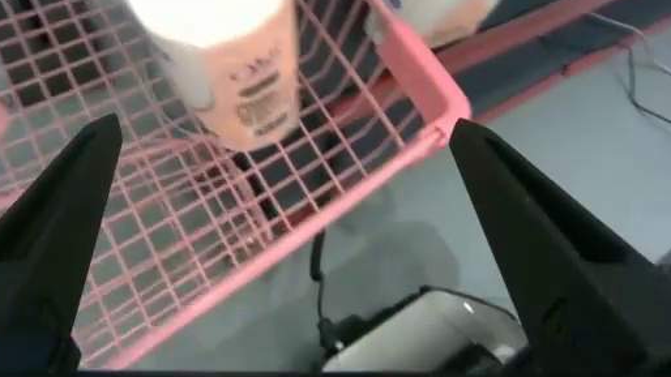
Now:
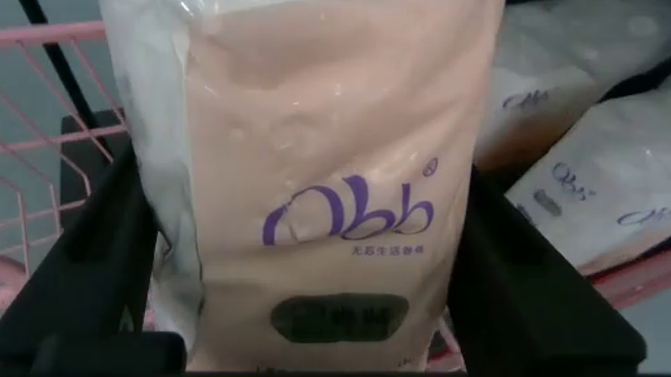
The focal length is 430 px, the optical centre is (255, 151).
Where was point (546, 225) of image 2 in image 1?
out of view
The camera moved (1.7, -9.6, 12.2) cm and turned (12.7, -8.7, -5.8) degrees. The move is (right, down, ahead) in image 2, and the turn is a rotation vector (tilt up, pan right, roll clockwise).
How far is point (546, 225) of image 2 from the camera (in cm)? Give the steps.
Match in image 1: out of view, so can't triangulate
Estimated depth ~ 30.6 cm
